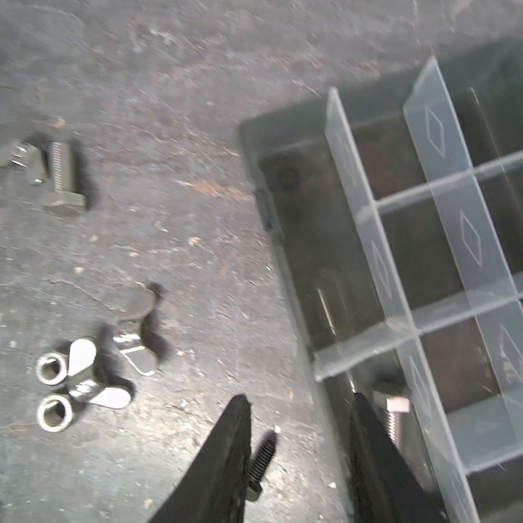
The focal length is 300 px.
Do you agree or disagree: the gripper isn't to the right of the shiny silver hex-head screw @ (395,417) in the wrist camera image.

Agree

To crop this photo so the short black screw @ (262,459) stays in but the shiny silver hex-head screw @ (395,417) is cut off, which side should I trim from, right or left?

Right

